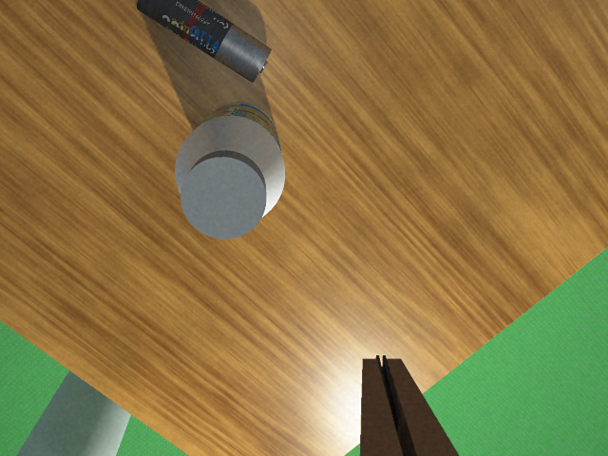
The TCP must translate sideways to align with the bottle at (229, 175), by 4.7 centimetres to the left.
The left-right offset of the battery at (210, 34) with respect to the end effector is 7.1 centimetres to the left.
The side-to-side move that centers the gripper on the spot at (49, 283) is 18.6 centimetres to the left.
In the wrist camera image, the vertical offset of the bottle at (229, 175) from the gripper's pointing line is 4.2 centimetres up.
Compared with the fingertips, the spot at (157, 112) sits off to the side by 10.9 centimetres to the left.
